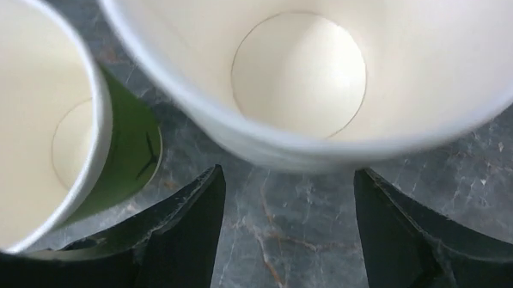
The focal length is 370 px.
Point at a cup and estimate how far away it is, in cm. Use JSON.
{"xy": [45, 136], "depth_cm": 20.6}
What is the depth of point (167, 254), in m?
0.083
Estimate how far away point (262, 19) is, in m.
0.204
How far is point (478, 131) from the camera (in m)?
0.227
